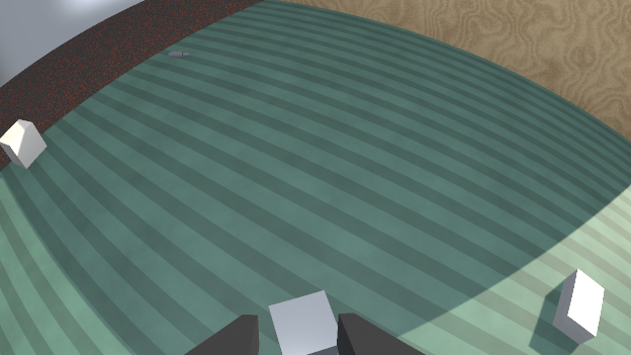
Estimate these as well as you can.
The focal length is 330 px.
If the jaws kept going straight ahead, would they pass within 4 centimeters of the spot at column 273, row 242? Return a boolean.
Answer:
true
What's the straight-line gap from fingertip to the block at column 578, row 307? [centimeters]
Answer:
24.7
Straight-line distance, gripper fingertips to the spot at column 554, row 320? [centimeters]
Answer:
24.1
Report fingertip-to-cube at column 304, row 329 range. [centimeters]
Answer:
6.8
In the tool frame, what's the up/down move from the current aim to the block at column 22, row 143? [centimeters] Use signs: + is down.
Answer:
-9.8
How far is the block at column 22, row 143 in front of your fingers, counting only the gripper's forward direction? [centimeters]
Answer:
22.3
